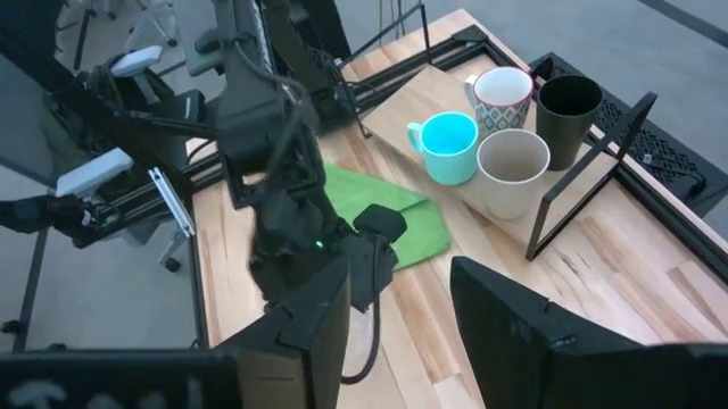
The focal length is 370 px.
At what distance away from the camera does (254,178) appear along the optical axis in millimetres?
325

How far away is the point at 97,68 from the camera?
1.501 m

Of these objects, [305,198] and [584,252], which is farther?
[584,252]

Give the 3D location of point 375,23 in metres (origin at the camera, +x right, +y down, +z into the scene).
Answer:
(0.067, -1.133, 2.276)

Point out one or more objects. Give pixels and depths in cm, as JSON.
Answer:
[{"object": "blue mug", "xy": [447, 143], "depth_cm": 58.8}, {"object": "shelf", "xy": [423, 97], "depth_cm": 73.3}]

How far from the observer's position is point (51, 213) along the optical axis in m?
0.744

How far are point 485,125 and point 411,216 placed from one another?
0.631 feet

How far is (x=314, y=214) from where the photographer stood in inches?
12.50

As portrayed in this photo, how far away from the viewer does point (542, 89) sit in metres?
0.500

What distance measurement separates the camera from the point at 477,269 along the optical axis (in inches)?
3.66

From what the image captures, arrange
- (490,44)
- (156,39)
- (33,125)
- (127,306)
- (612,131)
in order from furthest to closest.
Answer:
1. (156,39)
2. (127,306)
3. (33,125)
4. (490,44)
5. (612,131)

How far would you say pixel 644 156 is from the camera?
0.865 m

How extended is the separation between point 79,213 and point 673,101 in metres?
2.155

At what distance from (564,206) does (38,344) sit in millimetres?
2460

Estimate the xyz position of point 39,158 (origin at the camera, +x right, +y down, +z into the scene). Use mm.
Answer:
(-1083, -158, 1213)

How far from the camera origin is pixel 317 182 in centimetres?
31.7

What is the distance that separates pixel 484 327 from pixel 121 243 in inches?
96.03

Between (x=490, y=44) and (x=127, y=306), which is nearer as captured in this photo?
(x=490, y=44)
